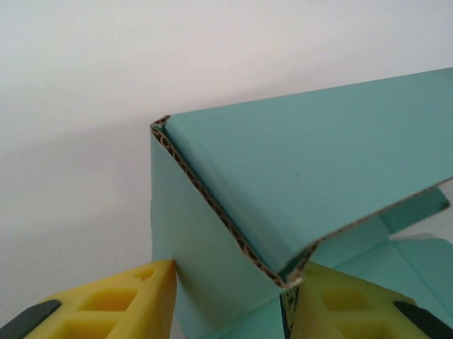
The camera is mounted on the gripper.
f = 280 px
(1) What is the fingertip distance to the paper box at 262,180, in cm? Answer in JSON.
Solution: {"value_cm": 4.5}
